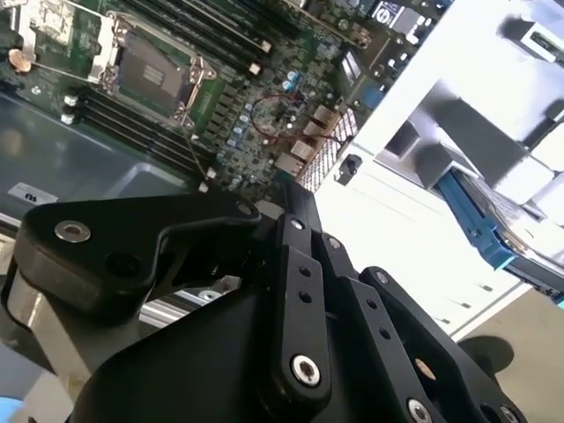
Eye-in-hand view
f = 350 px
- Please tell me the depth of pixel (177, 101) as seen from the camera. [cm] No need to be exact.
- It's 33 centimetres away.
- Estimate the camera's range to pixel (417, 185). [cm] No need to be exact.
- That's 39 centimetres.
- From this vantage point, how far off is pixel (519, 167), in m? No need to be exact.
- Depth: 0.22 metres.
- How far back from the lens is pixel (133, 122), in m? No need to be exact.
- Maybe 0.35 metres.
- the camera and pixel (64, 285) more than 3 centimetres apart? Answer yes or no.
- yes
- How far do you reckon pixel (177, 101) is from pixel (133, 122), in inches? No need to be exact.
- Roughly 2 inches in a straight line.
